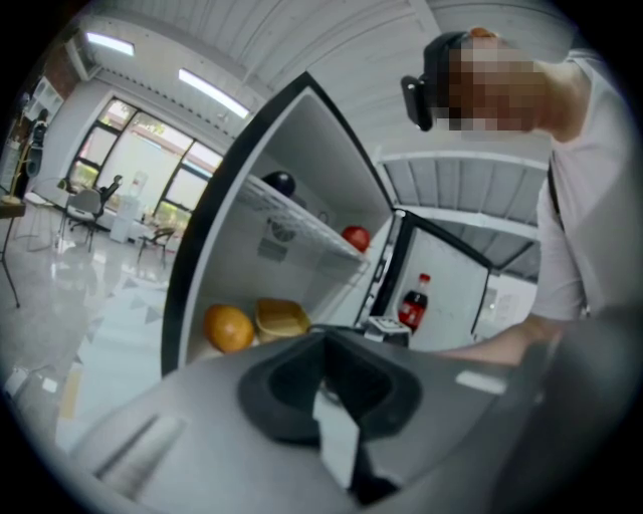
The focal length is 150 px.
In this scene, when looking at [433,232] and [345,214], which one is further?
[345,214]

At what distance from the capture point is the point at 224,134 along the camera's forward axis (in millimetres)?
2373

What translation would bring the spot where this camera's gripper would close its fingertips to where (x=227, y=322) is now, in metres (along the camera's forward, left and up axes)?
(0.078, 0.147, -0.042)

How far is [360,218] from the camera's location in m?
0.46

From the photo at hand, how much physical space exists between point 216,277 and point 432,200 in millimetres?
1455

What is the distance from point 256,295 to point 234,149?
1.164ft

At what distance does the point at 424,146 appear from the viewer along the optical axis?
1252 millimetres

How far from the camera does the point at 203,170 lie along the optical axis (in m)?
2.55

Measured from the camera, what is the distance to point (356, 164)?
0.27 metres

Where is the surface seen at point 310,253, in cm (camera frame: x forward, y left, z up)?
(49.1, 4.0, 1.1)

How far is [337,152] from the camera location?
25.0 cm

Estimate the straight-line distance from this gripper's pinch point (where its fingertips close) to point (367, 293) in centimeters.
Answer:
29.7

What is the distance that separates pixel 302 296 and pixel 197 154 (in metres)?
3.99

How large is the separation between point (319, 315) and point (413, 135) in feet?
7.04

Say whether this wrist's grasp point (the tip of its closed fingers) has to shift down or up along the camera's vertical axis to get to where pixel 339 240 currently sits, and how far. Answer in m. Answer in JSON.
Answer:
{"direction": "up", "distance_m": 0.085}

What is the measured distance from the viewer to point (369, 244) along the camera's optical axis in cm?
41.9

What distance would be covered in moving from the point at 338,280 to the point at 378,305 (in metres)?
0.14

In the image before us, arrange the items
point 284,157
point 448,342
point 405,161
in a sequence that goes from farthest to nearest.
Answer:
point 405,161
point 448,342
point 284,157

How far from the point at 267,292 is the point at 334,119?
1.383 feet

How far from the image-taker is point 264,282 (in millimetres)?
397

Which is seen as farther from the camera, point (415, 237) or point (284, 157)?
point (415, 237)

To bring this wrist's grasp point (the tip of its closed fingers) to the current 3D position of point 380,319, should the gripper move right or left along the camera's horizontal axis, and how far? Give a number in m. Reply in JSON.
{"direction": "right", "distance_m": 0.104}

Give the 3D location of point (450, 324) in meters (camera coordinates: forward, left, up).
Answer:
(0.363, -0.392, -0.210)

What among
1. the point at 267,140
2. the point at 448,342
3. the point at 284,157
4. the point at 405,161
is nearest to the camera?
the point at 267,140

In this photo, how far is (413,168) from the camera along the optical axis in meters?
0.85

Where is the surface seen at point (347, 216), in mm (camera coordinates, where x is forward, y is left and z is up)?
(498, -81, 137)

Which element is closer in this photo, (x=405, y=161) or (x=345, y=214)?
(x=345, y=214)
